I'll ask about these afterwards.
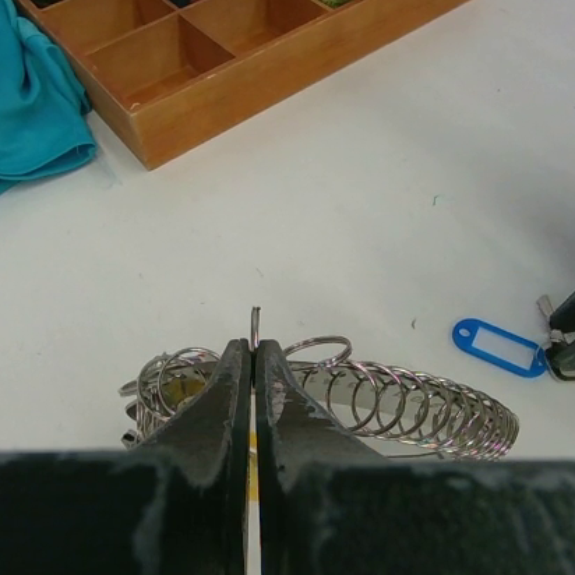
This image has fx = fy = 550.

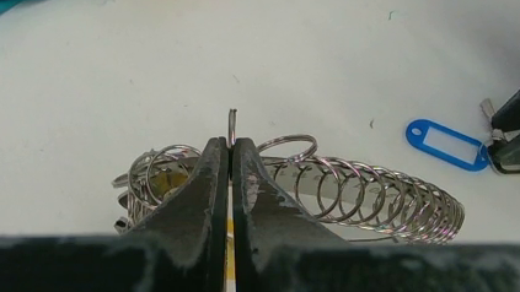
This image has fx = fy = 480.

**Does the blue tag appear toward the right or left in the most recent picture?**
right

